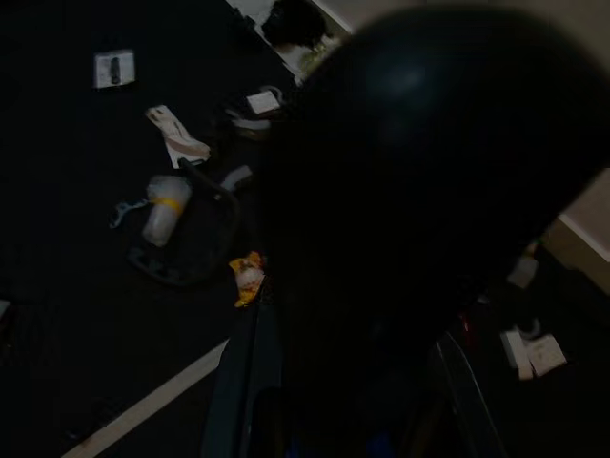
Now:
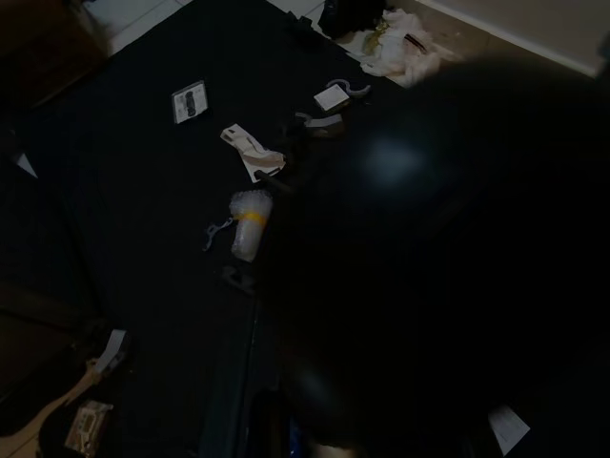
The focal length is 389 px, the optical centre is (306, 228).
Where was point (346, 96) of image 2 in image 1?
[277, 105]
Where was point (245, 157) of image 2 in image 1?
[169, 141]
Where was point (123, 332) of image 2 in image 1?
[6, 303]
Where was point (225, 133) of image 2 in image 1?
[151, 112]
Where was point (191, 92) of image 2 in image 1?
[117, 58]
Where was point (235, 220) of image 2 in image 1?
[151, 203]
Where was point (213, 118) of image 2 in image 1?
[138, 92]
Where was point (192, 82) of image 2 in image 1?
[120, 48]
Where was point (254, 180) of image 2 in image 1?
[176, 167]
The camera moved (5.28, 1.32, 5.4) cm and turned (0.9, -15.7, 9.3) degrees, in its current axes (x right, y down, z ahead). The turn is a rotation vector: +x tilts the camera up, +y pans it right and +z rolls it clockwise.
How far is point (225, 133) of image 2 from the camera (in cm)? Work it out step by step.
In image 1: (151, 112)
Lens distortion: small
Without the rotation = (151, 112) rotated by (-0.9, 15.7, -9.3) degrees = (250, 143)
Shift in x = 250 − 225 = 25 px
Pixels from centre = 250 − 306 = -56 px
Depth = (focal length × move right − pixels from centre × move ahead) ÷ shift = (389 × 5.28 − (-56) × 5.4) ÷ 25 = (2053.92 − (-302.4)) ÷ 25 = 2356.32 ÷ 25 = 94.3 cm
